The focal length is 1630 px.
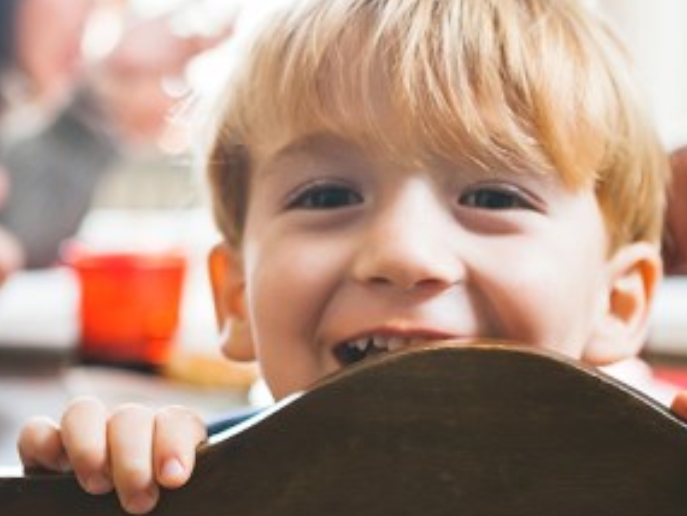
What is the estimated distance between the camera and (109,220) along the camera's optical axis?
113 inches

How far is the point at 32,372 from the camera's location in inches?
62.2

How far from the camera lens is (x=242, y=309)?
96cm

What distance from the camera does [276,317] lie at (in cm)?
84

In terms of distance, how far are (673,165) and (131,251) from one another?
543 millimetres

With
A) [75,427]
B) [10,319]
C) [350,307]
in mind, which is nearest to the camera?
[75,427]

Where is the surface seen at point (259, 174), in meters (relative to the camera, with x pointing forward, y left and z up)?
(0.88, 0.04, 0.04)

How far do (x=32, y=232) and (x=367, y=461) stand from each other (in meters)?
1.86

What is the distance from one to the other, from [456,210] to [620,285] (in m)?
0.16

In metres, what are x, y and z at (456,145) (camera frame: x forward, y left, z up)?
(0.80, -0.06, 0.06)

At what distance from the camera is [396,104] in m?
0.81

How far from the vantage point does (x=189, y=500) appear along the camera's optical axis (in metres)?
0.63

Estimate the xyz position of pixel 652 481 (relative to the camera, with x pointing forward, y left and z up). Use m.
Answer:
(0.61, -0.12, -0.08)

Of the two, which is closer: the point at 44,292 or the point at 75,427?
the point at 75,427

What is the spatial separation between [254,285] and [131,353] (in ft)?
2.45

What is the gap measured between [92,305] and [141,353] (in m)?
0.07

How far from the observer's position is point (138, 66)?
8.42 feet

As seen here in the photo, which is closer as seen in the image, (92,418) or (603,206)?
(92,418)

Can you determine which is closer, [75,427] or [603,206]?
[75,427]

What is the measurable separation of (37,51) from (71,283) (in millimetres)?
745

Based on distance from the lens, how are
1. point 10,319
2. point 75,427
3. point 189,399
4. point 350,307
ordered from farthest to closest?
point 10,319, point 189,399, point 350,307, point 75,427

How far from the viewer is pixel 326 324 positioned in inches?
32.5

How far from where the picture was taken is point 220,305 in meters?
0.97
